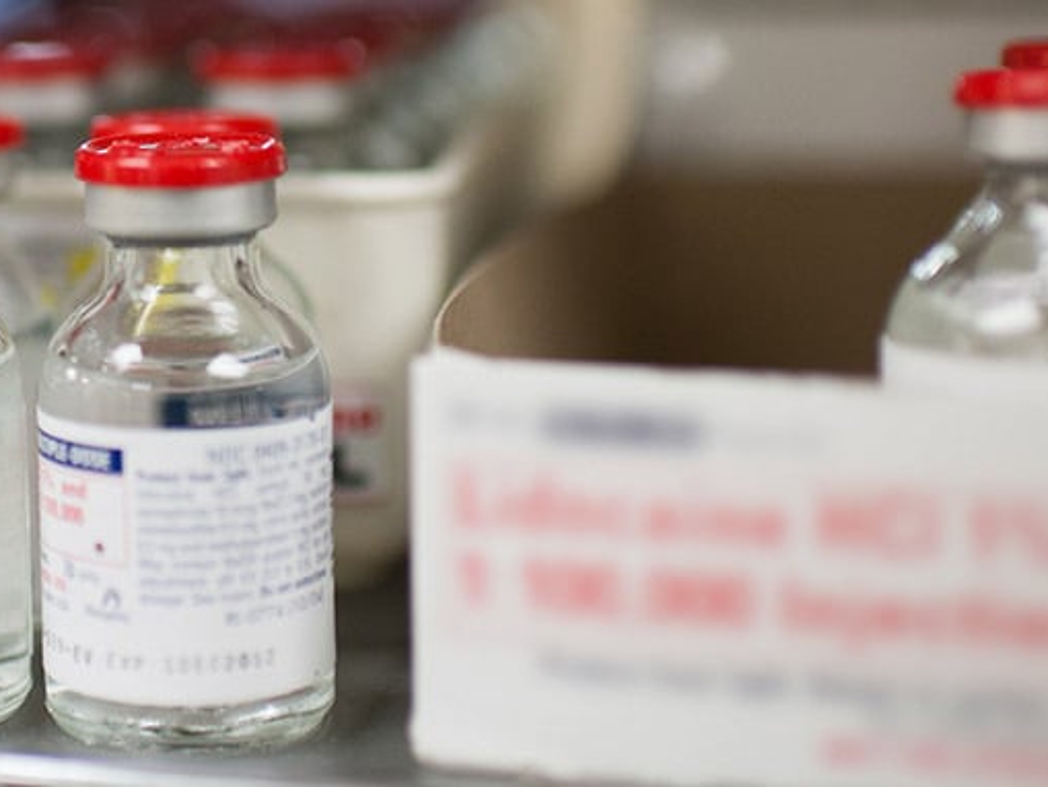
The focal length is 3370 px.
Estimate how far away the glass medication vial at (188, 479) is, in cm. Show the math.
Edges: (176, 134), (192, 747)
Real span ≈ 6.2 cm
Span in the image = √((192 − 176)² + (747 − 134)²) = 613 px
Depth = focal length × real span ÷ span in the image = 3370 × 6.2 ÷ 613 = 34.1 cm
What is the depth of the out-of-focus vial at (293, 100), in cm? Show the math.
Edges: (195, 75), (368, 75)
Real span ≈ 2.3 cm
Span in the image = 368 − 195 = 173 px
Depth = focal length × real span ÷ span in the image = 3370 × 2.3 ÷ 173 = 44.8 cm
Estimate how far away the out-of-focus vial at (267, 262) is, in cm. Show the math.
Edges: (92, 122), (314, 316)
Real span ≈ 3.5 cm
Span in the image = √((314 − 92)² + (316 − 122)²) = 295 px
Depth = focal length × real span ÷ span in the image = 3370 × 3.5 ÷ 295 = 40.0 cm
